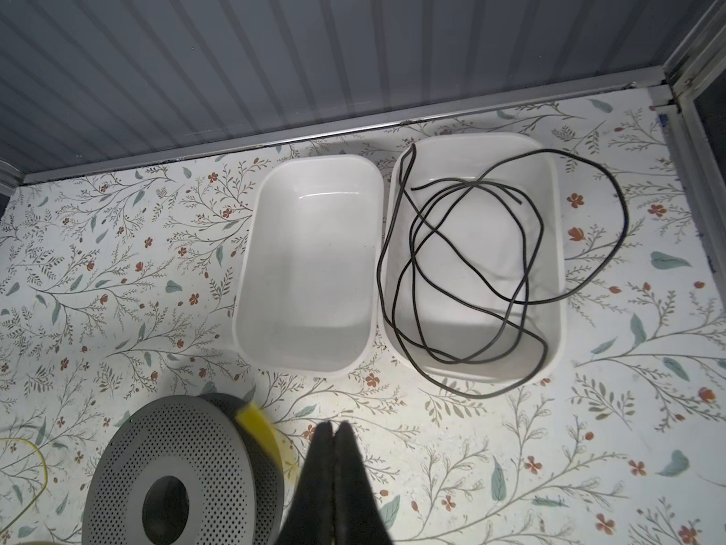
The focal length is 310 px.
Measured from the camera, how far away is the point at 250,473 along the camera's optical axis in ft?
0.94

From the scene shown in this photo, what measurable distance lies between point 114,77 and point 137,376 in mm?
410

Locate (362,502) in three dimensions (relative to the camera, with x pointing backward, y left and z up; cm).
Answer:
(-6.5, 0.0, -4.5)

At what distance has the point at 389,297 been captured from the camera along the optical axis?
0.33 m

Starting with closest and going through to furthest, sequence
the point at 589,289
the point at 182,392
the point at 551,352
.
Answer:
the point at 551,352 → the point at 589,289 → the point at 182,392

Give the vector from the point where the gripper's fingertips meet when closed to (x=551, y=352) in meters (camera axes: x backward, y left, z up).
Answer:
(-0.187, -0.171, -0.016)

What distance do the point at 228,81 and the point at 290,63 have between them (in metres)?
0.10

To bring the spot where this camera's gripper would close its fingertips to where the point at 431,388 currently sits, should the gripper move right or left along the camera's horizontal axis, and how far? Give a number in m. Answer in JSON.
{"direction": "right", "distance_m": 0.082}

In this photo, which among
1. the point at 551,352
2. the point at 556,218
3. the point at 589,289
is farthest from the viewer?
the point at 589,289

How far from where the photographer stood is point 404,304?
1.188 feet

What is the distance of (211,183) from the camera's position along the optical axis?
18.97 inches

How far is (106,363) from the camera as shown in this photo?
0.42 m

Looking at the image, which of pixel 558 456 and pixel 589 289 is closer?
pixel 558 456

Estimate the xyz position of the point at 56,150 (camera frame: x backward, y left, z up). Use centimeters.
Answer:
(-55.0, 61.4, 23.0)

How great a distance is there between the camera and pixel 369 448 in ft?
1.11

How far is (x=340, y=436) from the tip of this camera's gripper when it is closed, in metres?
0.01

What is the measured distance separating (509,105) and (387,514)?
0.49 metres

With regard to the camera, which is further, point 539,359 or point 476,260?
point 476,260

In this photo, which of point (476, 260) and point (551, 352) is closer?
point (551, 352)

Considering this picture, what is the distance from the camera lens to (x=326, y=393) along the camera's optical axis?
360 millimetres

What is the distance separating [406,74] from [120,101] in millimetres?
450

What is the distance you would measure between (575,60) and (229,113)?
1.632 feet

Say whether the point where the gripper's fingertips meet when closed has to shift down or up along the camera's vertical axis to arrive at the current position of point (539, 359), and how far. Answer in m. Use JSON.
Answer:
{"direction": "down", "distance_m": 0.024}

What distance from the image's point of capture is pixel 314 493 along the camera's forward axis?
67 millimetres

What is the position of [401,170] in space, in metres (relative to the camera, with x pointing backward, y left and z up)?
(-0.346, -0.042, 0.107)

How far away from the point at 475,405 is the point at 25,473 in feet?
2.01

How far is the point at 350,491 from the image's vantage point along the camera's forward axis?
68 millimetres
